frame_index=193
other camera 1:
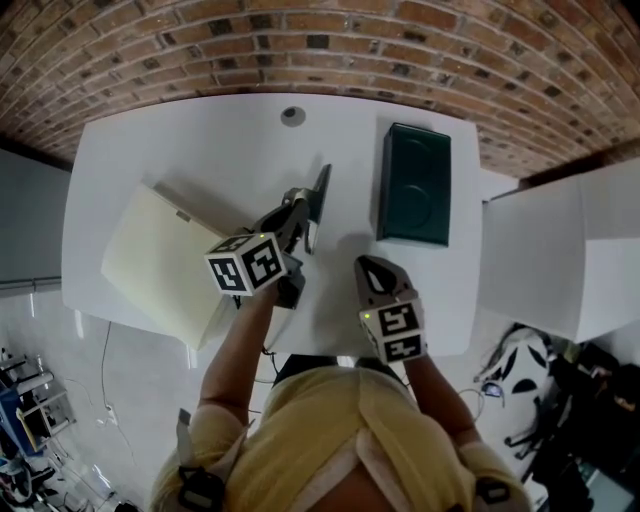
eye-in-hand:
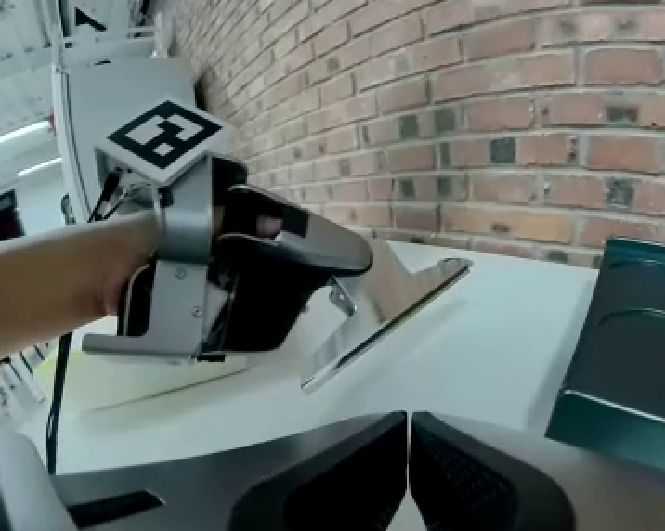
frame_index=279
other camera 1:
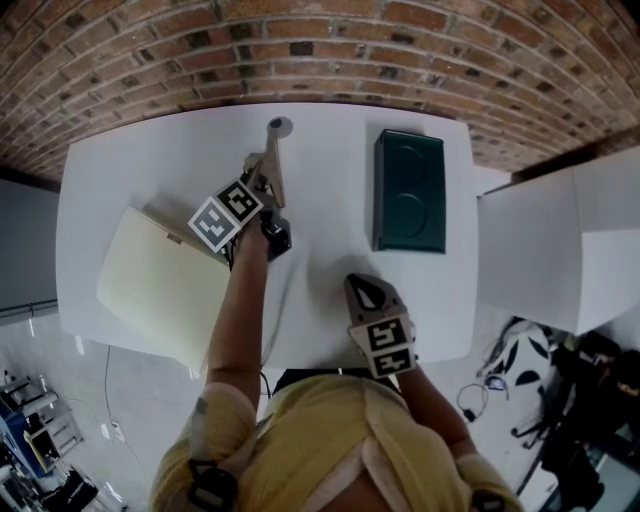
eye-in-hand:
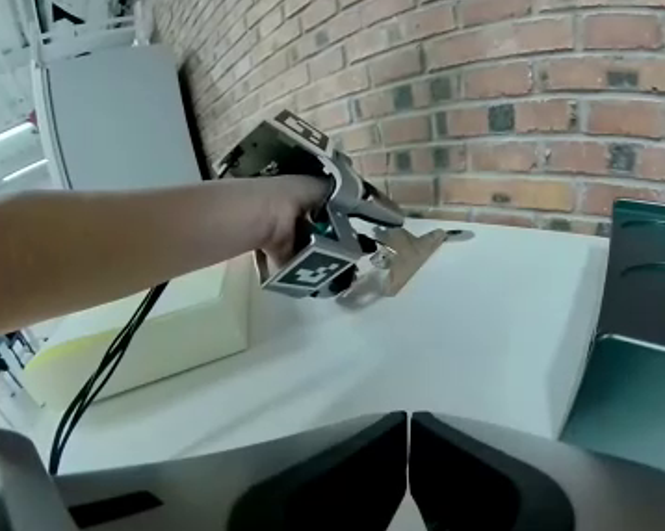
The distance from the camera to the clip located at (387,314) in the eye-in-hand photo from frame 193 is nineteen centimetres.
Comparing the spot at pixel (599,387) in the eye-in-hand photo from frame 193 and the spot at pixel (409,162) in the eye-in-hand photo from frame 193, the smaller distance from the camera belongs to the spot at pixel (599,387) in the eye-in-hand photo from frame 193.
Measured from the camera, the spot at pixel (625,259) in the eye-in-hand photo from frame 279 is eleven centimetres away.
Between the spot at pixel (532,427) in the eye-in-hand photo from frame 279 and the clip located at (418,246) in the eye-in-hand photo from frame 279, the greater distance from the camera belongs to the clip located at (418,246) in the eye-in-hand photo from frame 279.
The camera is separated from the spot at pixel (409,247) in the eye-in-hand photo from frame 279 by thirty-five centimetres.
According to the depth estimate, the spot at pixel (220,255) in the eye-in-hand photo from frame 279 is twenty centimetres from the camera.
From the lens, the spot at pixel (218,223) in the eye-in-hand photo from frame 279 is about nineteen centimetres away.
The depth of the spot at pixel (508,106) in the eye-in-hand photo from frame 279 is thirty-three centimetres.
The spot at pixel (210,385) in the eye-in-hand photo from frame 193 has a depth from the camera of twenty-seven centimetres.
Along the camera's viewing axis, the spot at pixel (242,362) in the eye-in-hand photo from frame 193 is twenty-eight centimetres out.
